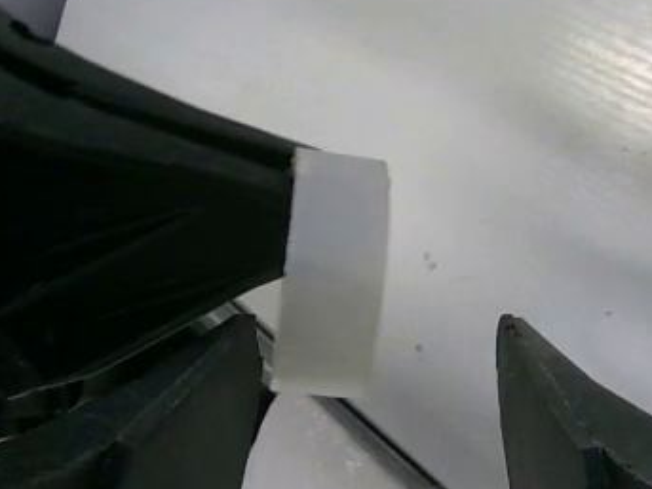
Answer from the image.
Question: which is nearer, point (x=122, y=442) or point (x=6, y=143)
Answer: Point (x=122, y=442) sits closer.

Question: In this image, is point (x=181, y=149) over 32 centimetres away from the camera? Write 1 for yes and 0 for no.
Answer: 0

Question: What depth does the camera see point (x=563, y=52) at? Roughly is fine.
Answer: 29 centimetres from the camera.

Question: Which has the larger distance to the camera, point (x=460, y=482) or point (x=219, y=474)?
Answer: That's point (x=460, y=482).

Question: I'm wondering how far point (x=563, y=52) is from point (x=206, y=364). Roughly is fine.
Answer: About 23 centimetres apart.

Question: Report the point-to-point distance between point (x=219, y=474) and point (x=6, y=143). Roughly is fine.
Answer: Approximately 8 centimetres.

